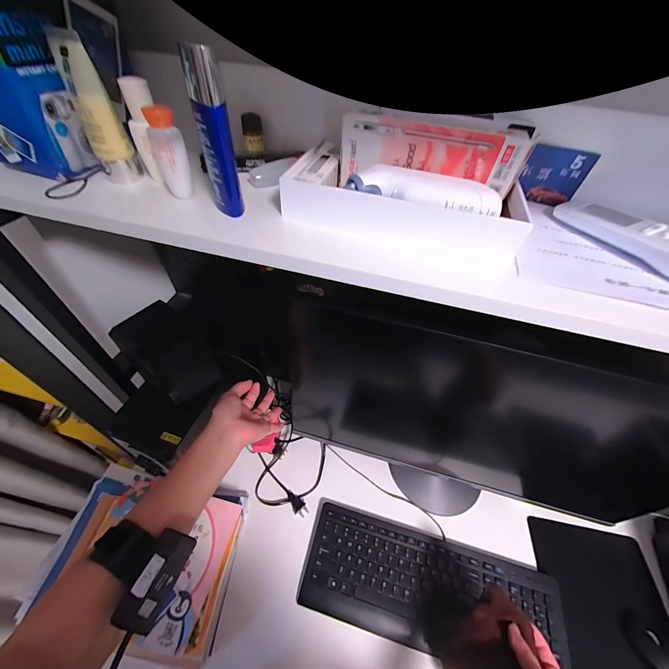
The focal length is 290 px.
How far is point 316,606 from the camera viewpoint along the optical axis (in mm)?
476

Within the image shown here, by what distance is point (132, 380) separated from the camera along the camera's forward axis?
1.557ft

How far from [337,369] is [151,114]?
55.1 cm

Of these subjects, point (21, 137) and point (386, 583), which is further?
point (386, 583)

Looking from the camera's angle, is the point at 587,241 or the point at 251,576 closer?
the point at 587,241

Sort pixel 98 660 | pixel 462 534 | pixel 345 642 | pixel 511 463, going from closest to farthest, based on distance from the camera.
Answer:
pixel 98 660 < pixel 345 642 < pixel 462 534 < pixel 511 463

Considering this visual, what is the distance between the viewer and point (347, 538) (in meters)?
0.525

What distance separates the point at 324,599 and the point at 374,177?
615 mm

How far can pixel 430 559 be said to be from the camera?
0.513 m

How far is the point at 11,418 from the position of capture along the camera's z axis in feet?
2.411

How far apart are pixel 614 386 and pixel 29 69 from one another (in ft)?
3.202

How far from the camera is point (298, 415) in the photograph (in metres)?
0.678

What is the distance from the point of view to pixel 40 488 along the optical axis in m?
0.803

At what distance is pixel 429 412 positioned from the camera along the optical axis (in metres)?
0.689

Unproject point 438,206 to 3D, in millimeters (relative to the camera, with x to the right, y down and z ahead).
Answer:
(88, -109, 248)

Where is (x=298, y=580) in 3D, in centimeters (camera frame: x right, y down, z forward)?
(-6.1, 41.6, 49.5)

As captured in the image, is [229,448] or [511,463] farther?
[511,463]

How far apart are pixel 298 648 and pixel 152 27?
82.4cm

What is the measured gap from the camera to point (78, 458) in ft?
2.974

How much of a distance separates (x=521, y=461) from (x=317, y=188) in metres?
0.722

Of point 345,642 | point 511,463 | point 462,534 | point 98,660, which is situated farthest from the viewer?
point 511,463

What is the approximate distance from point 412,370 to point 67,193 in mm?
645

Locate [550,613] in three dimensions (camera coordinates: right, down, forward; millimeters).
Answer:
(350, 453, 475)
